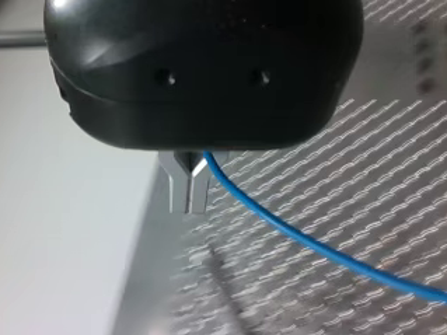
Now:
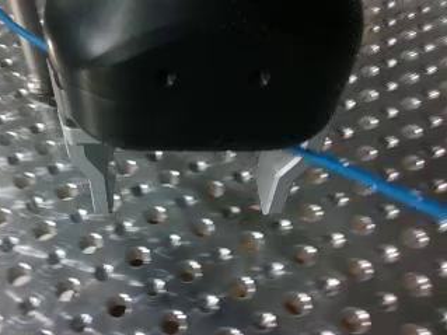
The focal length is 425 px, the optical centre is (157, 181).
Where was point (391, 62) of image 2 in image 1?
out of view
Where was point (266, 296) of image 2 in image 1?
out of view
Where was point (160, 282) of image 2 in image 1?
out of view
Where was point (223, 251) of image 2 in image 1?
out of view
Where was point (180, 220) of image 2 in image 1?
out of view
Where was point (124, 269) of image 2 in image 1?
out of view
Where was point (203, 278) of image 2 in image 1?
out of view
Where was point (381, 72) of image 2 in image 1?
out of view
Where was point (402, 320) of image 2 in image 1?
out of view
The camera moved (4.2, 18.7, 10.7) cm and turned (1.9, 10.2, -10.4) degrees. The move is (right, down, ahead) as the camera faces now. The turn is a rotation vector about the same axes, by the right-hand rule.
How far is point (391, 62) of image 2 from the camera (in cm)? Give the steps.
Match in image 1: out of view, so can't triangulate
Depth by eye ~ 23.2 cm
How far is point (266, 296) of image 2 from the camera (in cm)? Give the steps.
Match in image 1: out of view, so can't triangulate
Depth by eye ~ 15.4 cm
